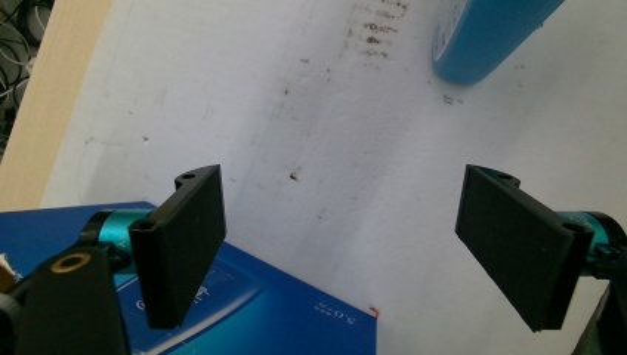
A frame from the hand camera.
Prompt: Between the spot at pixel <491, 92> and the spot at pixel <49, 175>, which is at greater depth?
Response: the spot at pixel <49, 175>

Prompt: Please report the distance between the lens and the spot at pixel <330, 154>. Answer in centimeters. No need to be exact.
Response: 28 centimeters

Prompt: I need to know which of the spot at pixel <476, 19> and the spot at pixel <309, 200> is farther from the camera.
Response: the spot at pixel <309, 200>

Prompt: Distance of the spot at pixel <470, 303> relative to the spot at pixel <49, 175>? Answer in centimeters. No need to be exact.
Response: 44 centimeters

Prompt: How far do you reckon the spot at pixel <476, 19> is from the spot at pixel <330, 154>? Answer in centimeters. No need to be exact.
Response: 14 centimeters

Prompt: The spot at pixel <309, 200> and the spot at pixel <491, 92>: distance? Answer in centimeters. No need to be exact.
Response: 17 centimeters

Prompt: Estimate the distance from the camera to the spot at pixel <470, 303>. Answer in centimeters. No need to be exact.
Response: 26 centimeters

